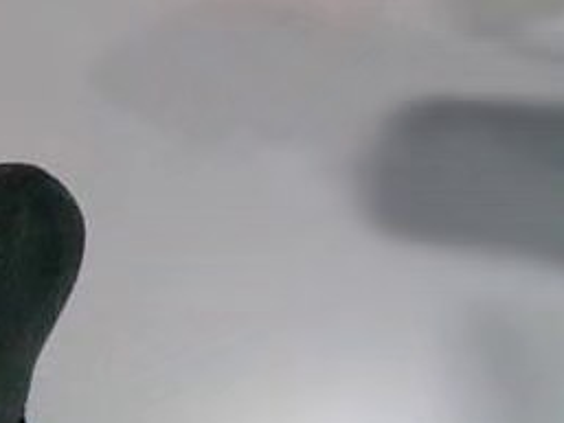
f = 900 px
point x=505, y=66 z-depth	34.7 cm
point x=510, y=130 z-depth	32.1 cm
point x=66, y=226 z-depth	10.0 cm
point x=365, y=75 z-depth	36.0 cm
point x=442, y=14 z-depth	38.0 cm
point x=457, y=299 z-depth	26.9 cm
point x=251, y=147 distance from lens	34.0 cm
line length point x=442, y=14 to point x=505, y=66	4.7 cm
